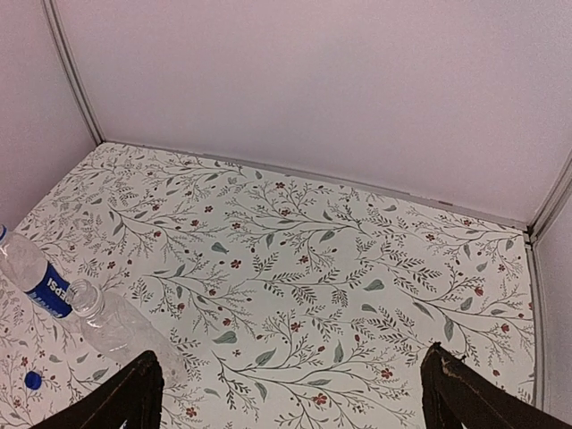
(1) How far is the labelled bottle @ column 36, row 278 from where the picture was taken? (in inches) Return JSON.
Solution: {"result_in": 11.2}
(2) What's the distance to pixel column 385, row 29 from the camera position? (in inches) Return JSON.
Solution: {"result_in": 15.0}
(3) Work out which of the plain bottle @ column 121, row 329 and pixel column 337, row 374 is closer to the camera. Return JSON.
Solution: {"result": "plain bottle @ column 121, row 329"}
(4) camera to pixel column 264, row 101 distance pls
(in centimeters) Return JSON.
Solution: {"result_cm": 55.3}
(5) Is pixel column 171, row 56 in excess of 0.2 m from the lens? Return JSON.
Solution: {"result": true}
